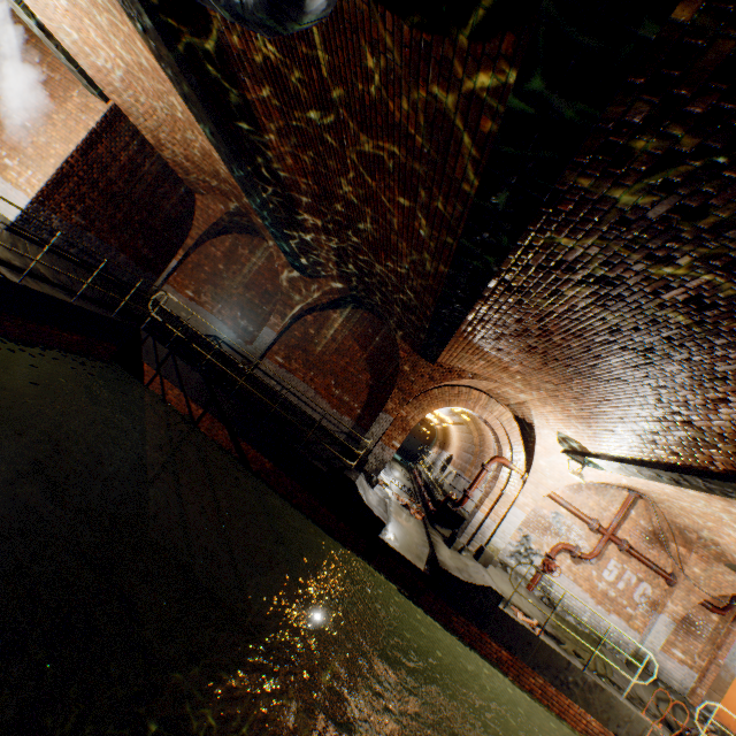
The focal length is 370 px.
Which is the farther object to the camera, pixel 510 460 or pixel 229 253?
pixel 229 253

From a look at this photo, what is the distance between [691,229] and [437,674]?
1068 centimetres

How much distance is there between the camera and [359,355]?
12.7 m

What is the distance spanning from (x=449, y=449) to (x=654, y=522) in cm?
1603

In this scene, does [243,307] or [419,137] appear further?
[243,307]

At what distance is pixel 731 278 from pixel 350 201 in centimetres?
513

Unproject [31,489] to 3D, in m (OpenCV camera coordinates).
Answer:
(-8.74, 3.15, 9.56)

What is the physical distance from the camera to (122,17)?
222 inches

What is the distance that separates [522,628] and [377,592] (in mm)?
3629

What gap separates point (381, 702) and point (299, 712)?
6.52 feet

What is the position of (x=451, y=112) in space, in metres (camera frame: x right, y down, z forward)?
(0.71, -2.17, 3.12)

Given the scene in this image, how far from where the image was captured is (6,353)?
8.05 m

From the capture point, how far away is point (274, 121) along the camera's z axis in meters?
5.39

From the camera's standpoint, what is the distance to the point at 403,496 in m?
16.1

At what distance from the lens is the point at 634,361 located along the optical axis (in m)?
5.08

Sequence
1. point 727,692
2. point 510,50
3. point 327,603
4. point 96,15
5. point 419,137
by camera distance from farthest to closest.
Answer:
point 727,692, point 327,603, point 96,15, point 419,137, point 510,50

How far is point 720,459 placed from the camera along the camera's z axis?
5340 millimetres

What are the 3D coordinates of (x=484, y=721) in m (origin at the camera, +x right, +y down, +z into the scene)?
(2.81, 8.51, 8.86)

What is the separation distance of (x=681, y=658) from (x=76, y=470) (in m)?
18.3

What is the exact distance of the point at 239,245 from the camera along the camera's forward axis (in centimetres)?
1362

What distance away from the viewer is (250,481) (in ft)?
33.1

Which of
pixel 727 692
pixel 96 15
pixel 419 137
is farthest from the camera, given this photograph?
pixel 727 692
